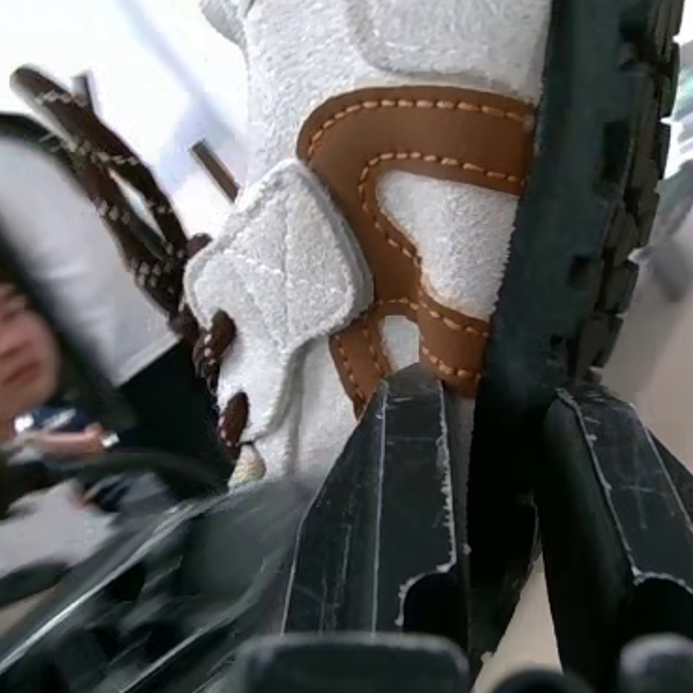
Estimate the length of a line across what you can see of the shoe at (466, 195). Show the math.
True size ≈ 5.9 cm
Endpoints: (246, 184), (655, 206)
Size in the image = √((655 − 246)² + (206 − 184)²) = 410 px
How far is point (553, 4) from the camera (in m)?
0.088
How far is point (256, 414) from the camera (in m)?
0.121
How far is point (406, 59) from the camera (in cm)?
9.4
